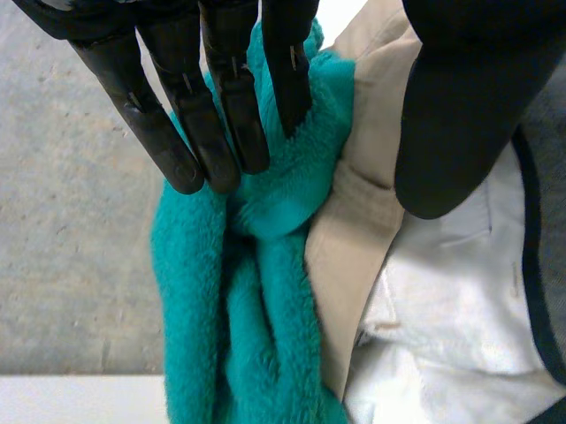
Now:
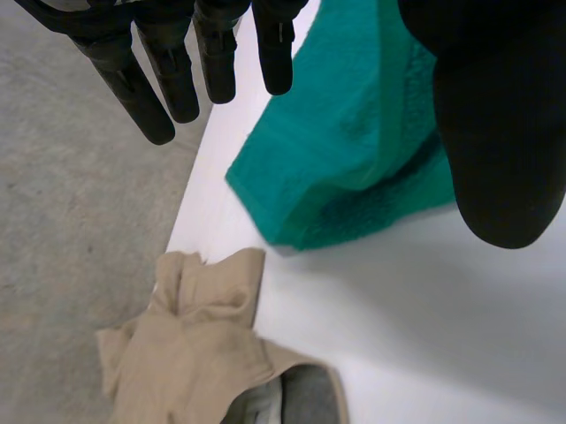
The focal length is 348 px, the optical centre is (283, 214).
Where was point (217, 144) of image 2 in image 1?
out of view
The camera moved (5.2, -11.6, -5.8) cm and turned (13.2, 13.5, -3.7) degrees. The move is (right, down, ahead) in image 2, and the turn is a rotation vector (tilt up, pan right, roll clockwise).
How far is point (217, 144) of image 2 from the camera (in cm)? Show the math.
Same point in image 1: out of view, so can't triangulate
Estimated depth ~ 51.1 cm
